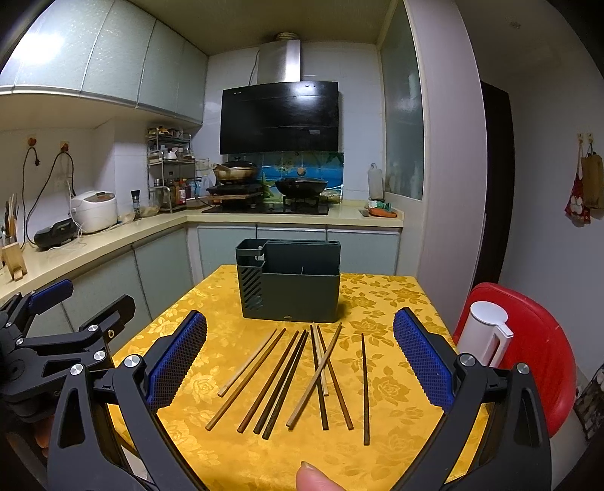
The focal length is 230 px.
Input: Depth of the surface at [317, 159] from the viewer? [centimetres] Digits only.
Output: 159.1
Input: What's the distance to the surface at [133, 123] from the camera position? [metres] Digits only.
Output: 1.033
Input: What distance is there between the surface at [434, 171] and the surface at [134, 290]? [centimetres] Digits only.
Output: 135.0
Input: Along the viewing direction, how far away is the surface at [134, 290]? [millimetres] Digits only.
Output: 834
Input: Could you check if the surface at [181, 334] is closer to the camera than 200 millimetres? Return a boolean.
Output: True
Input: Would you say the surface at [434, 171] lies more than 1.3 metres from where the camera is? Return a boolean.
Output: False
